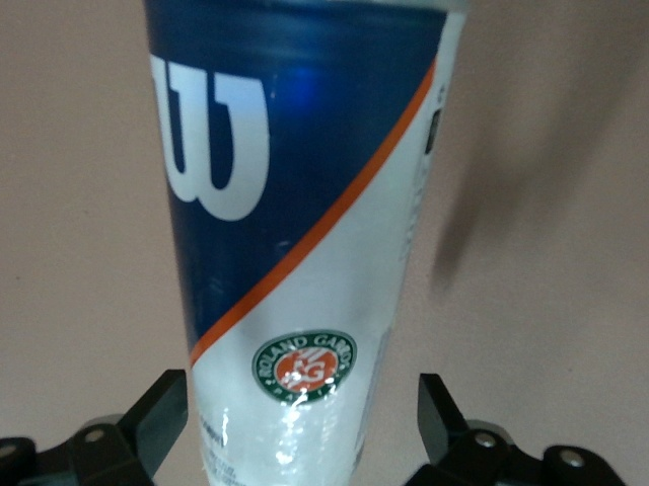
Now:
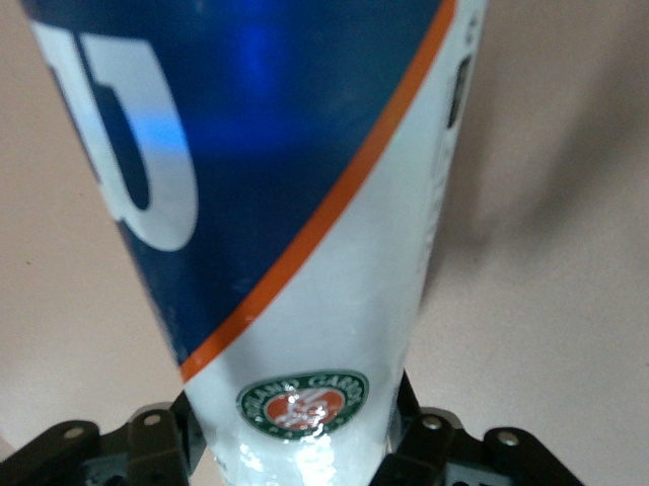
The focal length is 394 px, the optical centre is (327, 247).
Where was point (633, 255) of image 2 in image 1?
[548, 272]
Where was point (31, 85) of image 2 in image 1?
[59, 116]
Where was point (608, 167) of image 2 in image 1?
[524, 200]
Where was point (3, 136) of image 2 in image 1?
[22, 157]
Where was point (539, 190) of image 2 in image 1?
[475, 217]
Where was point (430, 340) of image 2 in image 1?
[391, 351]
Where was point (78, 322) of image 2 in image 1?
[57, 339]
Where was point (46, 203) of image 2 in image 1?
[49, 219]
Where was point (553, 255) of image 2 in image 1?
[489, 272]
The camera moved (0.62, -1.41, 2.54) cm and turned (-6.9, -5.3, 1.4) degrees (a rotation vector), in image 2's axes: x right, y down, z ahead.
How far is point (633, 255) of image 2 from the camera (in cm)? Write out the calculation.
In image 1: (548, 272)
Lens distortion: small
Without the rotation = (548, 272) rotated by (6.9, 5.3, -1.4) degrees = (599, 218)
Disparity in y = 218 − 255 = -37 px
Pixels from centre = 218 − 247 = -29 px
Depth = (focal length × move down − pixels from centre × move ahead) ÷ disparity = (394 × (-1.41) − (-29) × 2.54) ÷ (-37) = (-555.54 − (-73.66)) ÷ (-37) = -481.88 ÷ (-37) = 13.0 cm
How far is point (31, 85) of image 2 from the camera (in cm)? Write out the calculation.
In image 1: (59, 116)
Lens distortion: small
Without the rotation = (59, 116) rotated by (6.9, 5.3, -1.4) degrees = (95, 76)
Disparity in x = 95 − 31 = 64 px
Pixels from centre = 95 − 327 = -232 px
Depth = (focal length × move right − pixels from centre × move ahead) ÷ disparity = (394 × 0.62 − (-232) × 2.54) ÷ 64 = (244.28 − (-589.28)) ÷ 64 = 833.56 ÷ 64 = 13.0 cm
